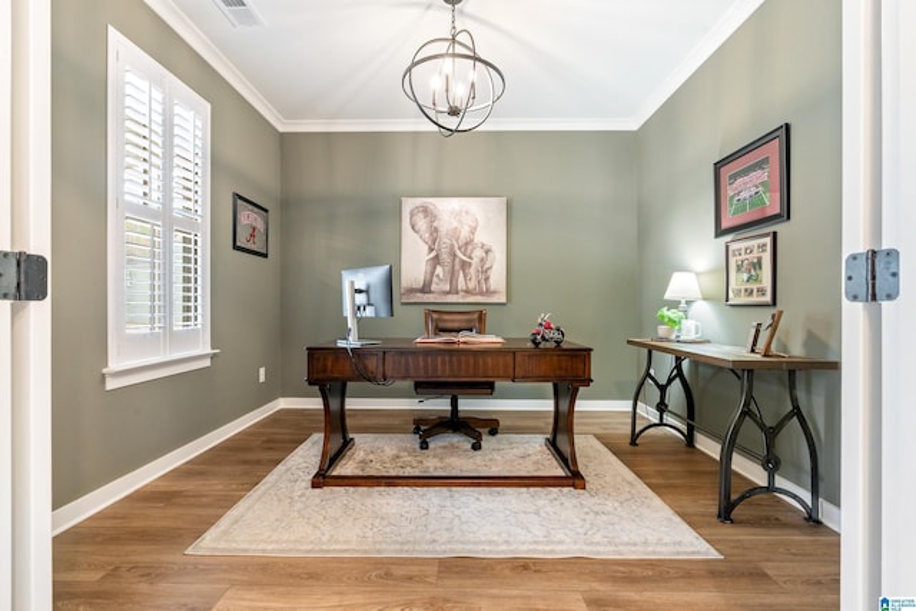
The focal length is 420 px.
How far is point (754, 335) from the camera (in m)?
2.109
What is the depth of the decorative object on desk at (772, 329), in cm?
198.7
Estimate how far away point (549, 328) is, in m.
2.465
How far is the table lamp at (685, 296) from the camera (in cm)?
283.8
